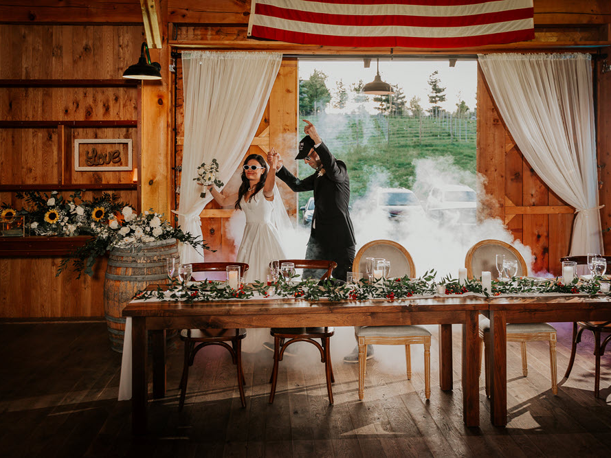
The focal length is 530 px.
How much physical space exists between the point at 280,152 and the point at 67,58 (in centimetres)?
246

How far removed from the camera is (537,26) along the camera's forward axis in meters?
5.37

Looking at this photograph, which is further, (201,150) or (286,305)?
(201,150)

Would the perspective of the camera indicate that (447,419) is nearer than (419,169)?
Yes

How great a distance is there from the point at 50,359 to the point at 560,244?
499 cm

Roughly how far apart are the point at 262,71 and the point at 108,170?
1.95 metres

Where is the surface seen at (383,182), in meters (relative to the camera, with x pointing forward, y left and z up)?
(6.65, -0.99, 0.58)

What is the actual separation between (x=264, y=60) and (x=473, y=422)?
396cm

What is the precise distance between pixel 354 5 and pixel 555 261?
3.37m

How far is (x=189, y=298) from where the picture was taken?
2852 millimetres

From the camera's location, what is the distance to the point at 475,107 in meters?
5.59

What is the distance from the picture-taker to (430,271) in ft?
10.3

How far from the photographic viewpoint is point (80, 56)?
5560 millimetres

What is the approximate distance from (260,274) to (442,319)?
2.07 meters

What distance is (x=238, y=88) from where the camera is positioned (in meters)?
5.32

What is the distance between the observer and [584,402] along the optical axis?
10.2ft

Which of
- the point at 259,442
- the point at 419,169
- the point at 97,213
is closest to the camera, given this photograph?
the point at 259,442

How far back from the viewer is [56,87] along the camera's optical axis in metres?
5.57

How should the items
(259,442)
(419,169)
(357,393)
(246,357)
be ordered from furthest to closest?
(419,169)
(246,357)
(357,393)
(259,442)

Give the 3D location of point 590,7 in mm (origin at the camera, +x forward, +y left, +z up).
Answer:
(5331, -2911, 2264)

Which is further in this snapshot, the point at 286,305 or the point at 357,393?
the point at 357,393

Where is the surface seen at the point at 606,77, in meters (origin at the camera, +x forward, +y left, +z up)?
(5.40, -3.12, 1.58)

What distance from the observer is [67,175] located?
5589mm
